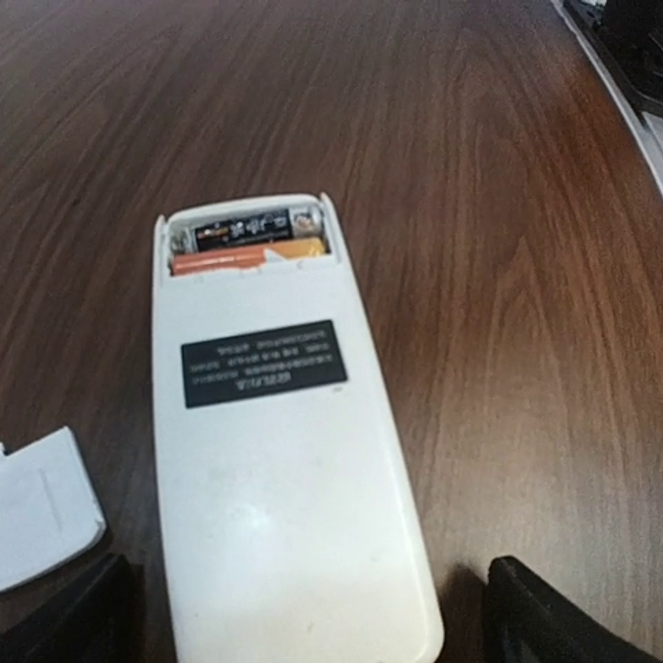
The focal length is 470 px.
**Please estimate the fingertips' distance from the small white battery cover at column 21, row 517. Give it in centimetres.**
7.5

